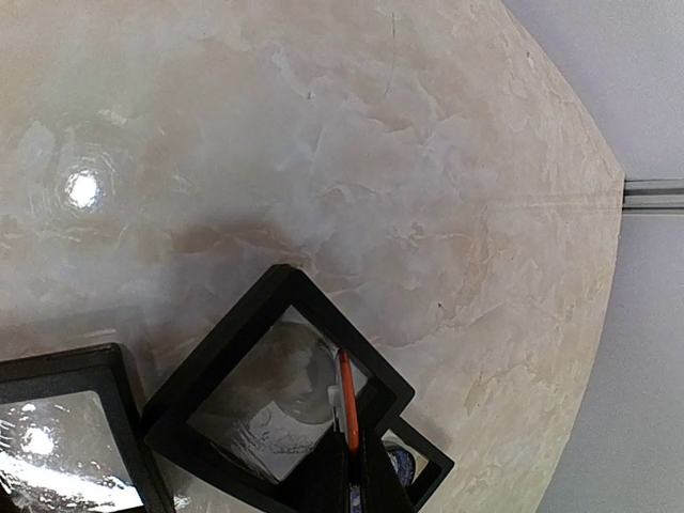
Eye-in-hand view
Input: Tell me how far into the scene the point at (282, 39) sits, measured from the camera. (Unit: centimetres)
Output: 11.6
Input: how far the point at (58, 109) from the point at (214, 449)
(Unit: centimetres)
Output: 12.1
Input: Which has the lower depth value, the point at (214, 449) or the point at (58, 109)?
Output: point at (58, 109)
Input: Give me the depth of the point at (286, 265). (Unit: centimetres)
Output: 11.0
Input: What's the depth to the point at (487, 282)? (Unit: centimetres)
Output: 17.7
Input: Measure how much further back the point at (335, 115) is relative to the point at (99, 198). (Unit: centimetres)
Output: 3.8
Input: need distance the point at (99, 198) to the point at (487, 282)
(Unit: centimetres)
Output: 17.3
